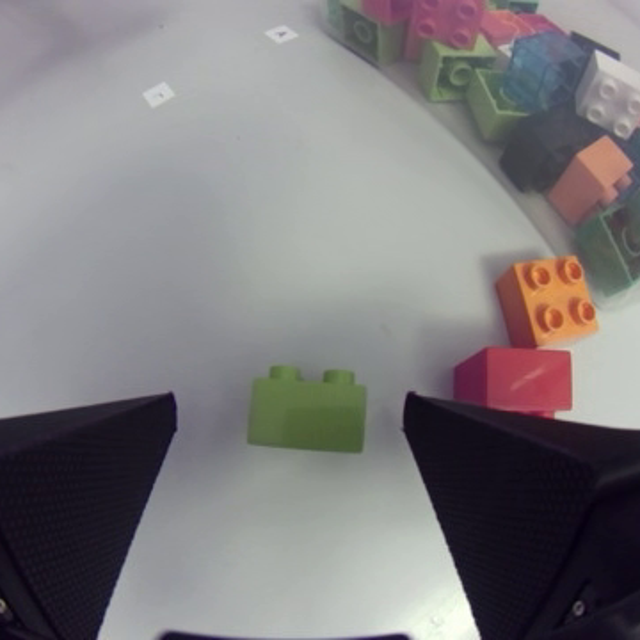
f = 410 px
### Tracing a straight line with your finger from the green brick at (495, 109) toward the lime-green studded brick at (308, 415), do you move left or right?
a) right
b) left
b) left

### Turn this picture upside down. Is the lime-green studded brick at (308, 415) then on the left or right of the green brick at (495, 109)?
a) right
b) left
a) right

